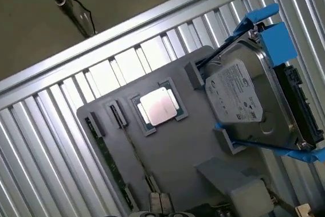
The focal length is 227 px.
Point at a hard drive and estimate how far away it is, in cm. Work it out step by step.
Position in the image: (247, 100)
Endpoints: (235, 41), (278, 146)
Size in the image = √((278 − 235)² + (146 − 41)²) = 113 px
Real size ≈ 9.7 cm
Depth = focal length × real size / size in the image = 227 × 9.7 / 113 = 19.5 cm
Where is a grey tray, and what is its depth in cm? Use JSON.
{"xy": [187, 160], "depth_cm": 31.5}
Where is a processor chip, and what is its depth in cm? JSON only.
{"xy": [159, 106], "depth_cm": 29.6}
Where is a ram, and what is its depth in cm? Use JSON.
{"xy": [110, 162], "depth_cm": 30.1}
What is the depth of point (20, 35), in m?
1.148
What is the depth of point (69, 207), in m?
0.328
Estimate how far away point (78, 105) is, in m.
0.318
